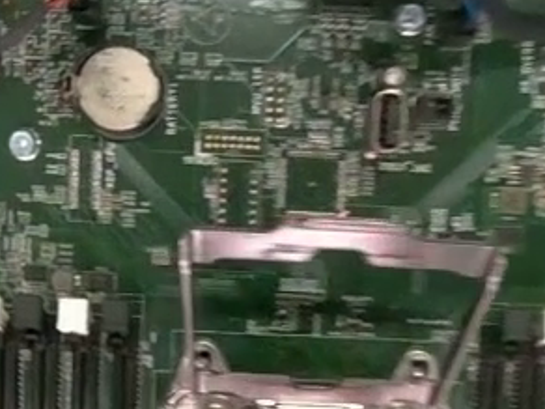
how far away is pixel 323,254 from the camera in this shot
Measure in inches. 7.5
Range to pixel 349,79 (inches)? 7.5
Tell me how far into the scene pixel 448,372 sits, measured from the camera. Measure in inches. 7.5
